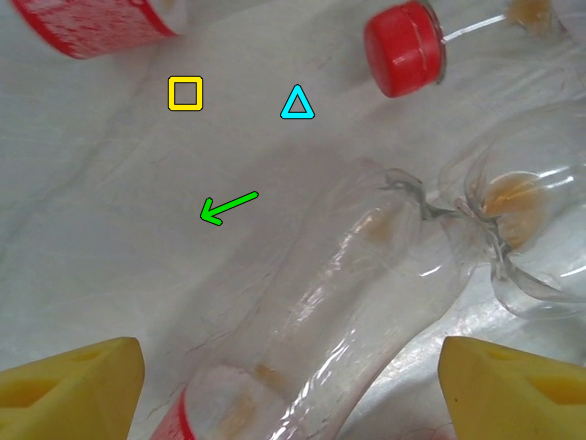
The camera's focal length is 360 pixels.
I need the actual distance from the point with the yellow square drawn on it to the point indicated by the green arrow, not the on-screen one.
0.060 meters.
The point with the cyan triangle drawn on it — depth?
0.166 meters.
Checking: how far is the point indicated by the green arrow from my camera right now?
0.175 meters.
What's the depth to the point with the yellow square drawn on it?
0.171 meters.
